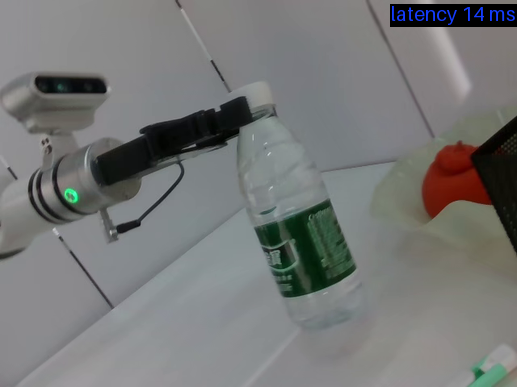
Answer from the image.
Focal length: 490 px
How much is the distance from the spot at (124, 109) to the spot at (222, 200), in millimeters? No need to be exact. 252
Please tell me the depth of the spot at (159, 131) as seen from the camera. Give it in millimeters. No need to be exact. 324
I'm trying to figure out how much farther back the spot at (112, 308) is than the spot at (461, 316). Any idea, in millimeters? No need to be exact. 543
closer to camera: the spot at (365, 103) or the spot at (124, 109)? spot at (365, 103)
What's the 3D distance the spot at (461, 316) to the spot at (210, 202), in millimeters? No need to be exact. 662
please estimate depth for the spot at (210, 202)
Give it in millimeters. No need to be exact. 961
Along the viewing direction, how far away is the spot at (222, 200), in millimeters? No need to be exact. 971
